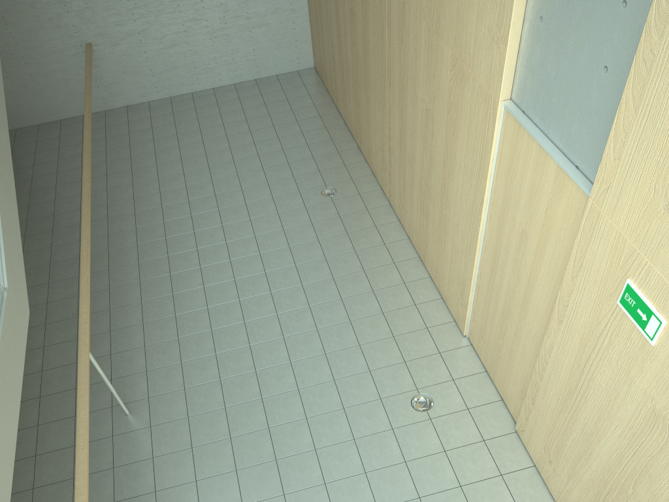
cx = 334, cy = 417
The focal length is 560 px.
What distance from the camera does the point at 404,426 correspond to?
4495mm

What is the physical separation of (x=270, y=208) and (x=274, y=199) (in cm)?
19

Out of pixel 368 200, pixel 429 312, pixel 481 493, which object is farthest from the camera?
pixel 368 200

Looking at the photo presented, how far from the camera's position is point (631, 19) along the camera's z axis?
2.29m

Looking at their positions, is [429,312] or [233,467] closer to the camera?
[233,467]

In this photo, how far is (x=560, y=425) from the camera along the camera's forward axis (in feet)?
11.9

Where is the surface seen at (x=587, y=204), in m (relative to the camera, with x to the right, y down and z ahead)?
(1.26, -1.06, 2.76)

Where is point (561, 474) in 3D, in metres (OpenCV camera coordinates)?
(1.55, 0.39, 3.79)

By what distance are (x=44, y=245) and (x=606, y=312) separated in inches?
238

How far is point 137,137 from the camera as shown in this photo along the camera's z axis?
760 cm

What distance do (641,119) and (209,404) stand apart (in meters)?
3.61

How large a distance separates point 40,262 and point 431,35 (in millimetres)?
4628

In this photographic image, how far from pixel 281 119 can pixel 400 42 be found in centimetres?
329

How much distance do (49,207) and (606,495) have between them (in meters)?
6.88

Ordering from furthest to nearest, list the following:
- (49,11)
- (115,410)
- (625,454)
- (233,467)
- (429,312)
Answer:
(49,11) > (429,312) > (115,410) > (233,467) > (625,454)

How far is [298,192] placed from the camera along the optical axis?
652cm

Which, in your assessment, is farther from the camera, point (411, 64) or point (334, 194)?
point (334, 194)

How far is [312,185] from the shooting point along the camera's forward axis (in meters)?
6.58

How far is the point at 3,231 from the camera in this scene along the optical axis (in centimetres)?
349

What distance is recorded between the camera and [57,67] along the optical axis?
7.60 m

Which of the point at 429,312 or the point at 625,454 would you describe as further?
the point at 429,312

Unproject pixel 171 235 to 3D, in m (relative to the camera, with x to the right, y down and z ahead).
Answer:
(-1.83, -2.04, 6.25)

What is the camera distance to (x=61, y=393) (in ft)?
16.4
